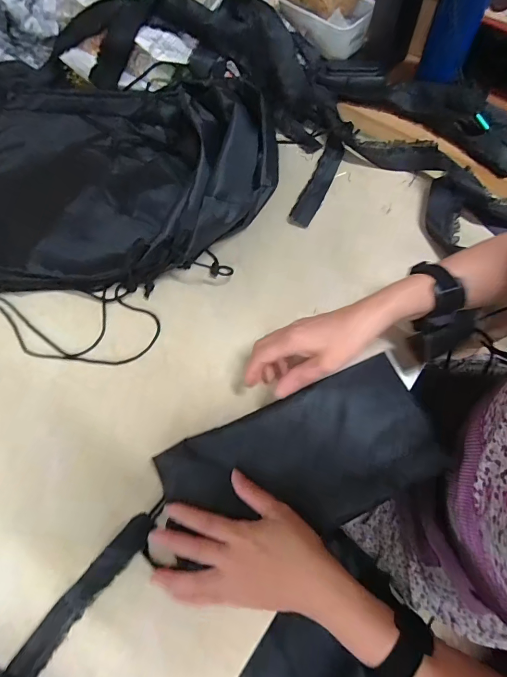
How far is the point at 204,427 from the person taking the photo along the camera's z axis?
1.361 ft

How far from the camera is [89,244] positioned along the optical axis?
48.4 centimetres

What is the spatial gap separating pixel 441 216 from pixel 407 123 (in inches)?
6.76

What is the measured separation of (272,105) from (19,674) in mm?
702

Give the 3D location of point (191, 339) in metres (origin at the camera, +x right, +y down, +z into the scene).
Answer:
(-0.075, -0.001, 0.449)

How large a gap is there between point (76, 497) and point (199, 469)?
0.134 m

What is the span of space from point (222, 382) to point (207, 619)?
0.723 feet

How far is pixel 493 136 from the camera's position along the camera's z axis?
0.481 m

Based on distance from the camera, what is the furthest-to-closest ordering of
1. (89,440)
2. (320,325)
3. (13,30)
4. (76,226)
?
(13,30) → (76,226) → (89,440) → (320,325)

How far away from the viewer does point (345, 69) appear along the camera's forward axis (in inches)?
20.62

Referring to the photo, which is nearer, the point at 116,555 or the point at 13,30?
the point at 116,555

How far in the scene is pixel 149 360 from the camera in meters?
0.449

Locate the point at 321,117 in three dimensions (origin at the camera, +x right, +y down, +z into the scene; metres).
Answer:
(0.101, -0.329, 0.516)

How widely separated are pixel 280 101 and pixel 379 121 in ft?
0.502

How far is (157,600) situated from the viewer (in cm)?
37.1

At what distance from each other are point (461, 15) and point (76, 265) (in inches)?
24.05

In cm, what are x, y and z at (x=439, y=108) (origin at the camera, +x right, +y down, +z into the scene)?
(27.3, -33.8, 49.9)

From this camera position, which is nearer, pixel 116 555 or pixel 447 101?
pixel 116 555

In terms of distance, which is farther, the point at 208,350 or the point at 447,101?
the point at 447,101

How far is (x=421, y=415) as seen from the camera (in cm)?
36.7

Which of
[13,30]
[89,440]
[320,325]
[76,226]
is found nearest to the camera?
[320,325]

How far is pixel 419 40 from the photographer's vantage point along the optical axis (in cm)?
52.5

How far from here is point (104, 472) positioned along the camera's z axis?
407 millimetres
